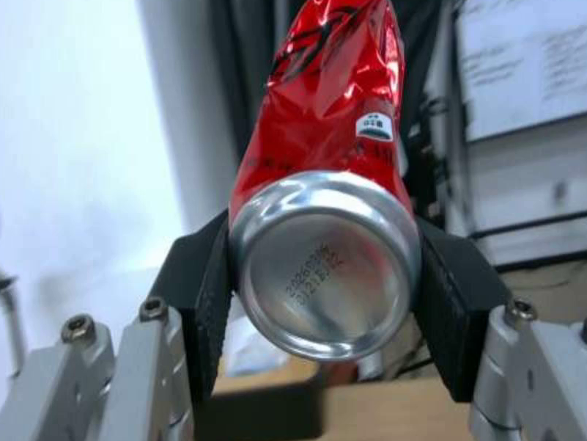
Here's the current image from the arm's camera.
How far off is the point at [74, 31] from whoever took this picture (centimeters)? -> The depth is 60.6 cm.
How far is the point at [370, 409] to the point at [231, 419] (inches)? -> About 8.8 in.
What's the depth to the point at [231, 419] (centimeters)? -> 56.1 cm, roughly.
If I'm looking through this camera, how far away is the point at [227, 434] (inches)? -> Its depth is about 22.4 in.
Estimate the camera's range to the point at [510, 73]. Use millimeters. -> Its depth is about 2036 mm.
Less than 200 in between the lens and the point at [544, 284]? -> yep
